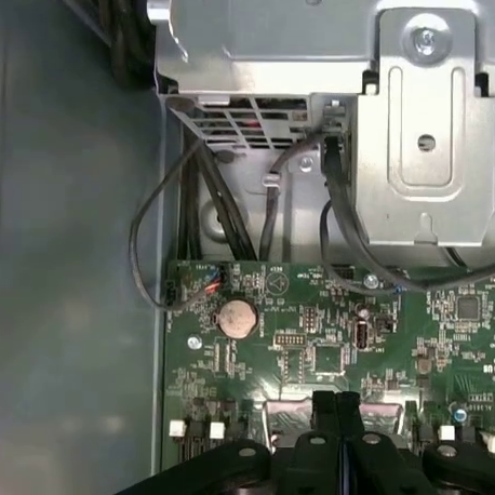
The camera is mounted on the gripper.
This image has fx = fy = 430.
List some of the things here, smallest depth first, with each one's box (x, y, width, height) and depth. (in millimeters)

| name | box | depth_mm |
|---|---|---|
| silver metal bracket | [353, 9, 142, 236] | 149 |
| black cable | [259, 132, 65, 130] | 214 |
| black cable | [443, 247, 26, 22] | 233 |
| black cable | [197, 144, 59, 116] | 236 |
| silver metal bracket | [262, 172, 19, 17] | 244 |

